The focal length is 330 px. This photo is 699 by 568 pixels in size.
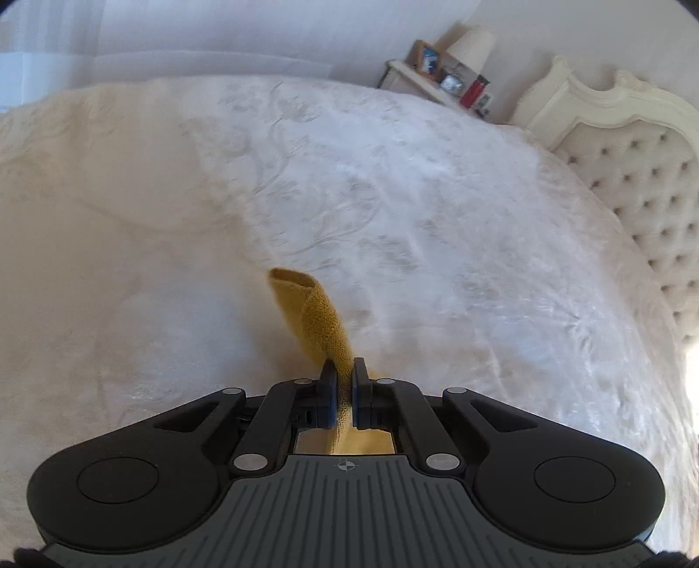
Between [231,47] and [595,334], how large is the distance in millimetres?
1298

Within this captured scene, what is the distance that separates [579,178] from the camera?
41.38 inches

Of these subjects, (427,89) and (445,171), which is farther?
(427,89)

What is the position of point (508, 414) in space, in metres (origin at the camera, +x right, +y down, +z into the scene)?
(0.044, 0.033, 0.077)

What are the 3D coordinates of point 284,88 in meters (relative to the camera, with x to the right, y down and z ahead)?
(-0.074, -0.246, 0.328)

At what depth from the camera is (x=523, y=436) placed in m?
0.064

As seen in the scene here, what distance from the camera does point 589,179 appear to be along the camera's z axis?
1104mm

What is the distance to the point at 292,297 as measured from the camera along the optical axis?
6.13 inches

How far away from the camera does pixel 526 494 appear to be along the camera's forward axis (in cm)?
4.6

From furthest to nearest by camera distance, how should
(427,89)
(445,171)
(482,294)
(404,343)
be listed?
(427,89) → (445,171) → (482,294) → (404,343)

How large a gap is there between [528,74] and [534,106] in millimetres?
189

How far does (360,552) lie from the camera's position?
1.53 inches

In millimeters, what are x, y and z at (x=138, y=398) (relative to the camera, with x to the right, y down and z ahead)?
(-106, 53, 134)

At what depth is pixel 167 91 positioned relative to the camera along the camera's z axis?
0.775 feet

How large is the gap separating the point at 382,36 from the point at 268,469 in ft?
5.053

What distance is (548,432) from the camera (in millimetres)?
64

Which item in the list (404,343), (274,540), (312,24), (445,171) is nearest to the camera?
(274,540)

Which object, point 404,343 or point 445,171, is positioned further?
point 445,171

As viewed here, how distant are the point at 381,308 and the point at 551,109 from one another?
1525mm

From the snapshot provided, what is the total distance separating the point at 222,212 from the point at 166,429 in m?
0.178

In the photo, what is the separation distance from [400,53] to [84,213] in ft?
5.129

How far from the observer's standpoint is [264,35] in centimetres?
83.8

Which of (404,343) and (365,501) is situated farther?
(404,343)
